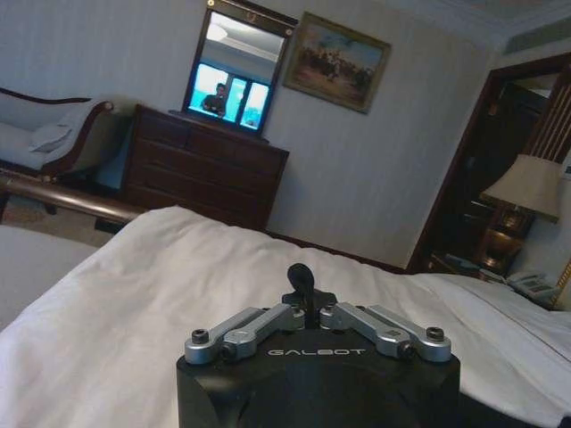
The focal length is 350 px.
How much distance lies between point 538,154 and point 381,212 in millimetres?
1354

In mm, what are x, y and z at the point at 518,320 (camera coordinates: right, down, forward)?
(690, 304, 1042)

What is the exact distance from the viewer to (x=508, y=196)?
2.04m

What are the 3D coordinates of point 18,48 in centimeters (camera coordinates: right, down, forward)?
(-208.3, -131.9, 270.9)

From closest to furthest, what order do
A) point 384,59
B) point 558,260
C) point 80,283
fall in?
point 80,283 < point 558,260 < point 384,59

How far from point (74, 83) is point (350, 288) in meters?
2.90

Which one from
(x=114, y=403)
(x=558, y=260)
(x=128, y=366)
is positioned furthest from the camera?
(x=558, y=260)

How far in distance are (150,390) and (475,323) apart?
0.98m

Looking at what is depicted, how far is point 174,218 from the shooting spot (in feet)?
3.66

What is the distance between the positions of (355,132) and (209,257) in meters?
2.52

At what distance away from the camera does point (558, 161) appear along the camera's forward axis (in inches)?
85.92

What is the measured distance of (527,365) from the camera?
0.88 metres

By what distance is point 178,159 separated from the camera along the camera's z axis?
2601mm

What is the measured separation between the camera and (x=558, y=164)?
1.98 metres

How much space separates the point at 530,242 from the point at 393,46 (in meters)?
1.91

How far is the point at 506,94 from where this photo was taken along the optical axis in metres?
2.99

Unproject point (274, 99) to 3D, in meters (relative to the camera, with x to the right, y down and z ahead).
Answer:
(-0.111, -1.024, 3.014)

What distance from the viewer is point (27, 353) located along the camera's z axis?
0.44 m

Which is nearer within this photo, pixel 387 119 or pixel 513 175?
pixel 513 175

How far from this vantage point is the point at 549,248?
82.28 inches

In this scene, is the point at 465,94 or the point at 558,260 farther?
the point at 465,94

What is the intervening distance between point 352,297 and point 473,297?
0.51 m

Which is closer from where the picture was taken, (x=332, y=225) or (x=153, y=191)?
(x=153, y=191)
